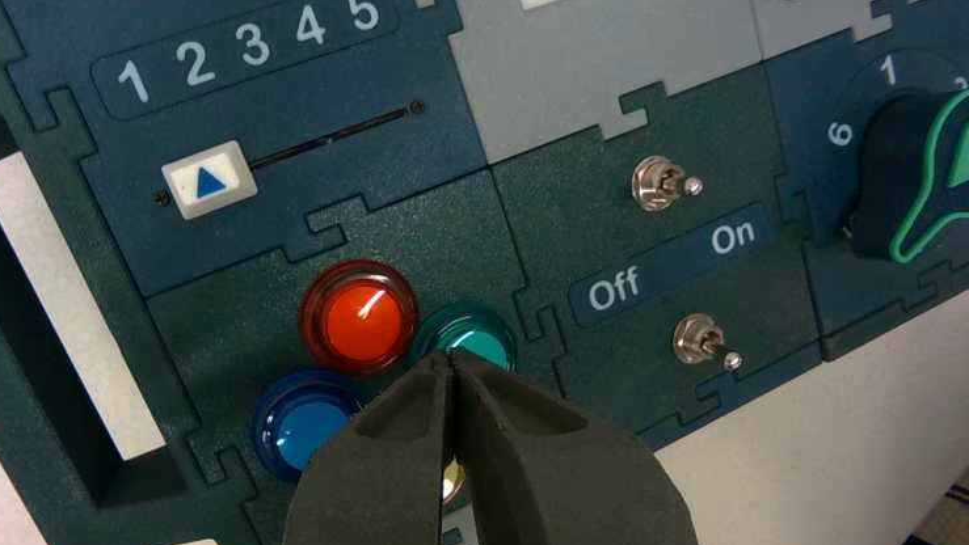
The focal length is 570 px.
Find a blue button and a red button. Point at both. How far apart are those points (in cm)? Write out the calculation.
Blue button: at (300, 423), depth: about 14.9 cm
Red button: at (359, 320), depth: about 14.9 cm
Difference across the image: about 3.1 cm
Depth difference = 14.9 - 14.9 = 0.0 cm
Distance = sqrt(difference across the image^2 + depth difference^2) = sqrt(3.1^2 + 0.0^2) = 3.1 cm
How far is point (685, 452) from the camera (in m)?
0.297
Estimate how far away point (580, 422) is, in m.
0.091
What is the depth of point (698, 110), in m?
0.176
